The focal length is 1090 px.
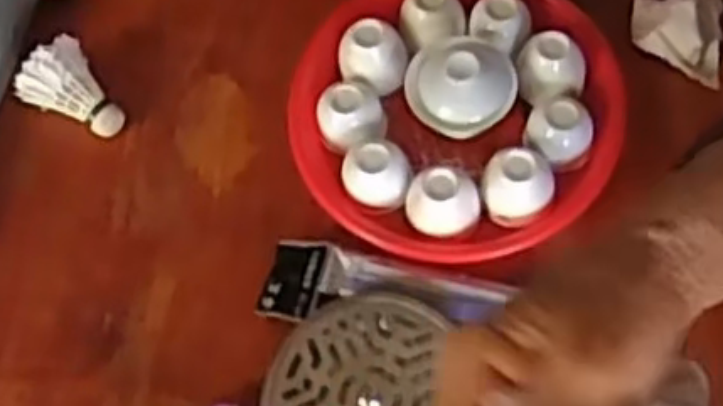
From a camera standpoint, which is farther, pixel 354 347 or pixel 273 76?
pixel 273 76

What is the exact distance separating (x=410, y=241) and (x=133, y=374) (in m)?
0.22

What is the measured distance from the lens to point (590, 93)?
837 millimetres

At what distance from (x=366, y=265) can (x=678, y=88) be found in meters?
0.28

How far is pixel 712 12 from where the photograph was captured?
83.9 centimetres

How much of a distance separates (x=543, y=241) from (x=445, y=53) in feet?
0.54

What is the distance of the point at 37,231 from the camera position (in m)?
0.87

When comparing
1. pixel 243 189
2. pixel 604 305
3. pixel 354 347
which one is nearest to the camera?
pixel 604 305

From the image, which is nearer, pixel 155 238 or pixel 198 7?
pixel 155 238

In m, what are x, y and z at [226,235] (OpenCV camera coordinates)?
(-0.101, 0.023, 0.842)

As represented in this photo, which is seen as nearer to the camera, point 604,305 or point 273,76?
point 604,305

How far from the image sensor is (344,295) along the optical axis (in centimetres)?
81.6

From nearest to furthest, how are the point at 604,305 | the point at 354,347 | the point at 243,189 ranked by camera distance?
the point at 604,305
the point at 354,347
the point at 243,189

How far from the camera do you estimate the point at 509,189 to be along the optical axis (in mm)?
788

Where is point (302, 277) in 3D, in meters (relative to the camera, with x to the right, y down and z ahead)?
(-0.043, 0.054, 0.826)

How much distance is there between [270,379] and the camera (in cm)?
76.1

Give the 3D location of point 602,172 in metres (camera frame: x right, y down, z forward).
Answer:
(0.181, -0.023, 0.810)

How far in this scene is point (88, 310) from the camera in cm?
82.7

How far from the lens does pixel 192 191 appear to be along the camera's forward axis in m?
0.86

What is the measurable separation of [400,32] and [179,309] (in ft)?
0.88

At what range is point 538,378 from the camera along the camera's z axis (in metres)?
0.33

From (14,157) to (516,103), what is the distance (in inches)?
15.57

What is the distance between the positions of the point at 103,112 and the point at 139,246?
0.12 meters
